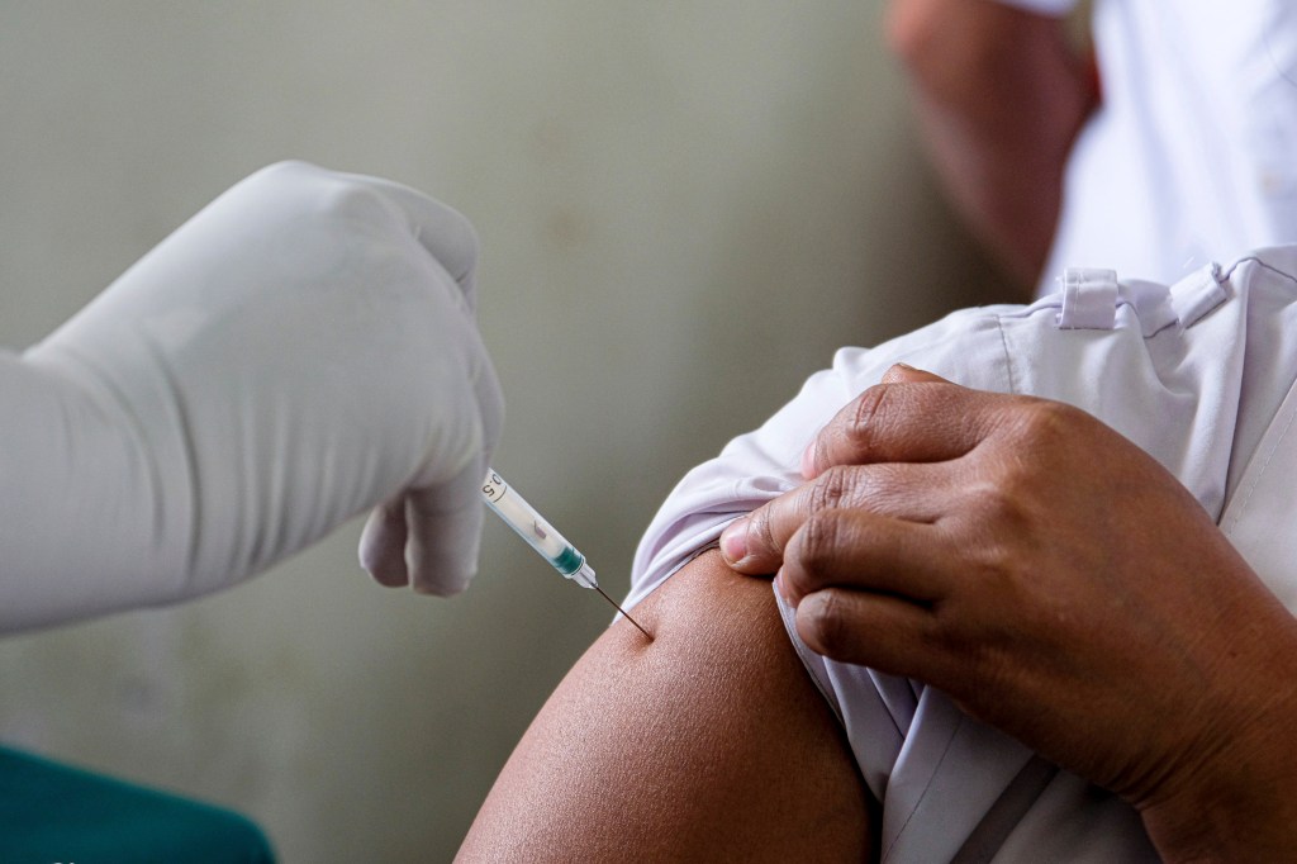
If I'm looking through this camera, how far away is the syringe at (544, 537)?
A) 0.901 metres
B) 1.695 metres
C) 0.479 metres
C
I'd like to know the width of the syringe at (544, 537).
0.008 metres
